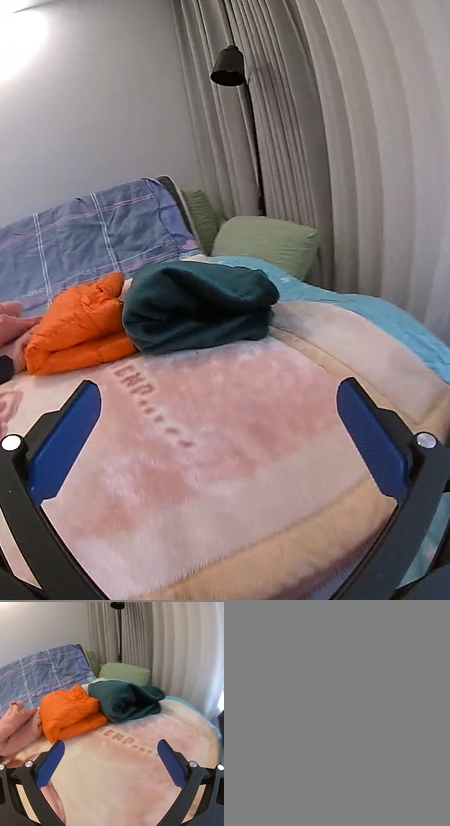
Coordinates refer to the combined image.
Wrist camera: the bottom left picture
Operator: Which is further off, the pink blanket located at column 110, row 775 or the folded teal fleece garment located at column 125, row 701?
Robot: the folded teal fleece garment
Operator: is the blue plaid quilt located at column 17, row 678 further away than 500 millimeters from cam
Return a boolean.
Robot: true
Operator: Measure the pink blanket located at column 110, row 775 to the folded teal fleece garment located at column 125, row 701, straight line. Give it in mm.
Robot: 233 millimeters
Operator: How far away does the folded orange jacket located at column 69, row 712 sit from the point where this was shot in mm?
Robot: 325 millimeters
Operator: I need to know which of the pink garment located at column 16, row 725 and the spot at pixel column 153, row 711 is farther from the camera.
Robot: the spot at pixel column 153, row 711
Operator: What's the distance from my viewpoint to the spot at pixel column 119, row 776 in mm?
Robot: 238 millimeters
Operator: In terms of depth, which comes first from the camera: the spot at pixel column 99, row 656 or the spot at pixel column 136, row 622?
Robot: the spot at pixel column 136, row 622
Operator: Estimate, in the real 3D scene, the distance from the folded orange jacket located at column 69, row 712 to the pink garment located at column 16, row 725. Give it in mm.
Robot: 208 millimeters
